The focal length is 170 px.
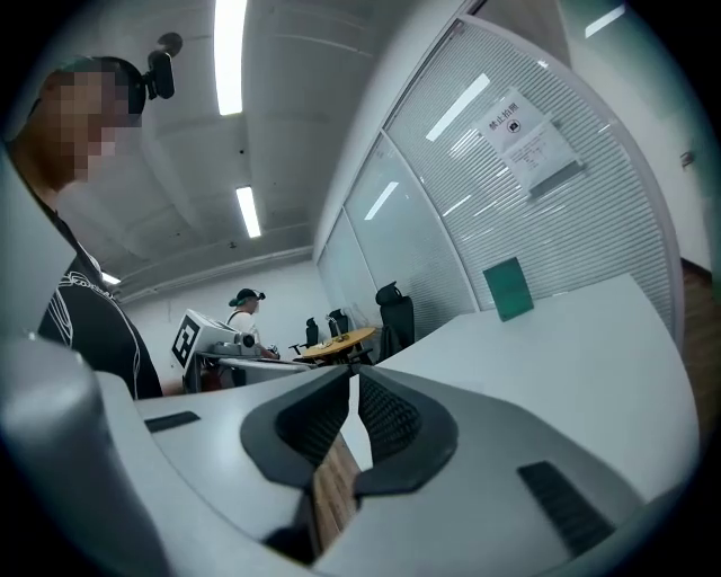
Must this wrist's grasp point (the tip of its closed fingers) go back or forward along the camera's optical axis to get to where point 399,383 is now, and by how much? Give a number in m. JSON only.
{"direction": "back", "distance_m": 0.025}

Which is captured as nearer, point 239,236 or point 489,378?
point 489,378

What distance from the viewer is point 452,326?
94.5cm

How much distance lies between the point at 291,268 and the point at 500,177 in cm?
418.4

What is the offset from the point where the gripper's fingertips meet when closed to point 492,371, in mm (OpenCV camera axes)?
(390, 192, 275)

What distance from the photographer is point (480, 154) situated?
0.687 metres

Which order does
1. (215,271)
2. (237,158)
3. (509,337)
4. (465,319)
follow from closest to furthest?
(509,337) < (465,319) < (237,158) < (215,271)

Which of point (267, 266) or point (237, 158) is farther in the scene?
point (267, 266)

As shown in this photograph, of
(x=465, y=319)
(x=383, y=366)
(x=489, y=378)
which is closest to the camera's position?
(x=489, y=378)

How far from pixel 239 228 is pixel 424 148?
3908 millimetres

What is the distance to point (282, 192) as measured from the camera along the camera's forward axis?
293.3cm

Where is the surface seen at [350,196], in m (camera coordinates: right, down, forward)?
(-0.100, -1.141, 2.035)

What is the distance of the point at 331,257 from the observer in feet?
10.399

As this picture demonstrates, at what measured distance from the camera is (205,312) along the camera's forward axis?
3.096m

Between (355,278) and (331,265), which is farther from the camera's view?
(331,265)

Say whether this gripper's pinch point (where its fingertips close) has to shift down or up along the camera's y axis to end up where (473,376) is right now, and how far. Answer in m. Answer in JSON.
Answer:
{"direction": "down", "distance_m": 0.213}

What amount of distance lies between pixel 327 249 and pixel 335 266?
436 mm

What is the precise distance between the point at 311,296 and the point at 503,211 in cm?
394.0

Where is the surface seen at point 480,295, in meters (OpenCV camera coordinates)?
(0.776, 0.065, 0.951)

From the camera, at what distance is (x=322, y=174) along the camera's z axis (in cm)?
251.9

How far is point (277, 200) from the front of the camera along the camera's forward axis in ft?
10.075

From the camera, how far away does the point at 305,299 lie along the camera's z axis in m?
4.008

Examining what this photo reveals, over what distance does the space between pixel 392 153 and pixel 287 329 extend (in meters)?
3.791

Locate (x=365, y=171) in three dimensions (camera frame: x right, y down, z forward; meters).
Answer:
(0.073, -1.228, 1.637)

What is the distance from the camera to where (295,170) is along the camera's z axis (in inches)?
101.42

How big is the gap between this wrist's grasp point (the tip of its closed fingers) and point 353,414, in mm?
511

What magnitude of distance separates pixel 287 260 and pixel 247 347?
425.9cm
